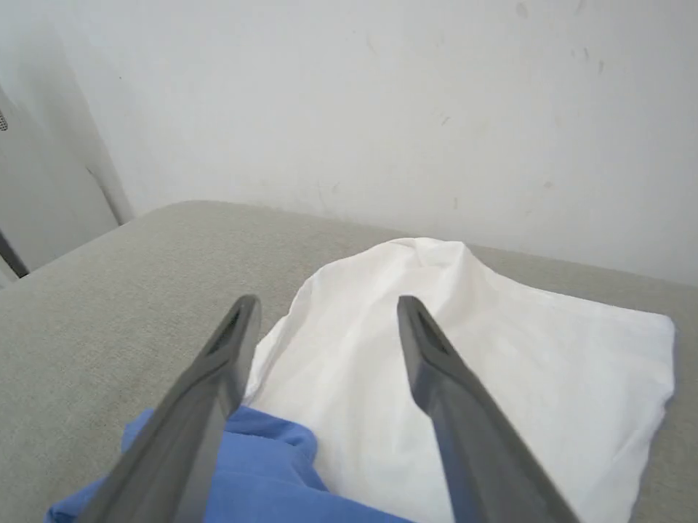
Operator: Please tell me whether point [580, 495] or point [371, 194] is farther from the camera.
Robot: Point [371, 194]
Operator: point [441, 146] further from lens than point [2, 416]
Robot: Yep
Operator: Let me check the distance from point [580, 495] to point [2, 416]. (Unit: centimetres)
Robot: 44 centimetres
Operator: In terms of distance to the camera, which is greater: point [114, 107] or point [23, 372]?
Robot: Point [114, 107]
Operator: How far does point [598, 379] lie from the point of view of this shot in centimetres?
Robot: 26 centimetres
